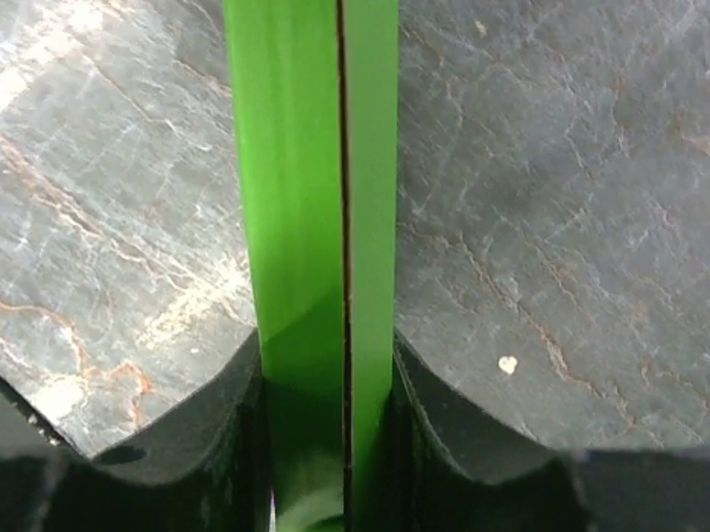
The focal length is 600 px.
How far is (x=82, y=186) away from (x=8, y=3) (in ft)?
0.18

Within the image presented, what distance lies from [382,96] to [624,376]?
6.65 inches

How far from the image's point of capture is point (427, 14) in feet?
0.56

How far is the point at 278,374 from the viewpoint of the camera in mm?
104

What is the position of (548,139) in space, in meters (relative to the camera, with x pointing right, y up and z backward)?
(0.059, 0.039, -0.185)

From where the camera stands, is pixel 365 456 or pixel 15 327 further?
pixel 15 327

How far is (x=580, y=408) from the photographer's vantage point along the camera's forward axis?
22.0cm

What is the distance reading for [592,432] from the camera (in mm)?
224

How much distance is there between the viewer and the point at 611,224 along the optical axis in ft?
0.64

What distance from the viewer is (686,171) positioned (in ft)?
0.62

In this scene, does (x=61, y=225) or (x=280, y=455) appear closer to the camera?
(x=280, y=455)

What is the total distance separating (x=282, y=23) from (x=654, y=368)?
0.19 metres

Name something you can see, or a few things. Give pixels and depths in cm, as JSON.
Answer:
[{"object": "paper box", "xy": [304, 202], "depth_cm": 9.1}]

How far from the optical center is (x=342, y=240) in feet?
0.30

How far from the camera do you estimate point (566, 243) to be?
19.7 cm

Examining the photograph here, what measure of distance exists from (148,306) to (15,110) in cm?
7.3

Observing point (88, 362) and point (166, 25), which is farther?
point (88, 362)

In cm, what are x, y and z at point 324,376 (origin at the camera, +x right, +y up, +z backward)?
(-0.5, -1.9, -10.3)
